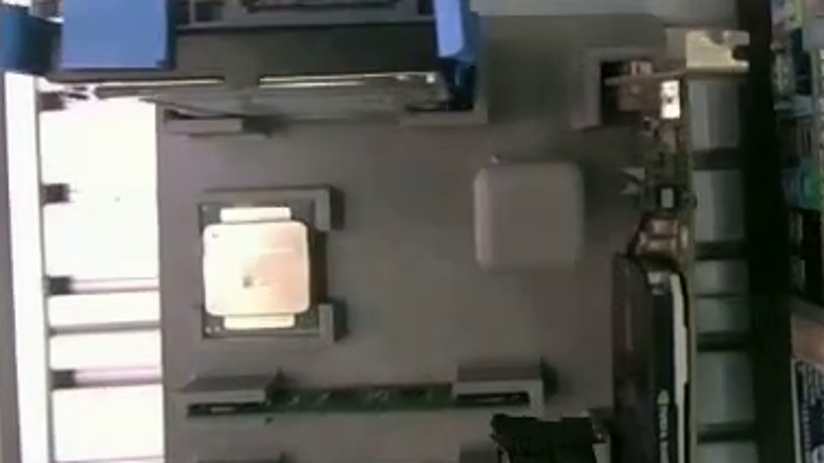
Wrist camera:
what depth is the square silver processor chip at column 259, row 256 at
About 350 millimeters

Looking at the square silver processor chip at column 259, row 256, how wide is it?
About 43 millimeters

